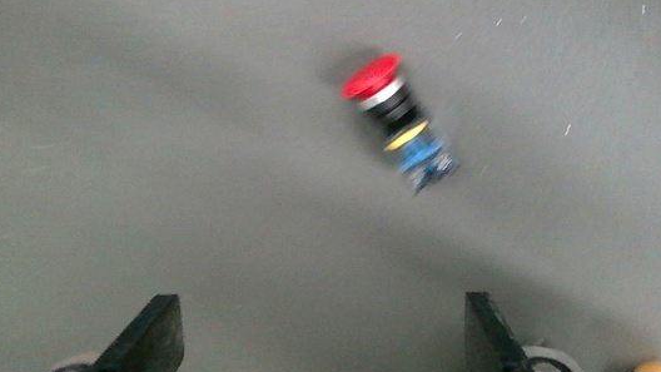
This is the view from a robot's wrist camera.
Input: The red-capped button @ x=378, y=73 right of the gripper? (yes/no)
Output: Yes
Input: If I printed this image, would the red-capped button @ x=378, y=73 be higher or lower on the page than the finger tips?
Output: Higher
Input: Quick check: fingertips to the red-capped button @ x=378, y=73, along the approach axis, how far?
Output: 11.5 centimeters
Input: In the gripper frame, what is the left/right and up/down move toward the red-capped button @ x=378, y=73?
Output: Right: 2.3 centimeters and up: 9.1 centimeters
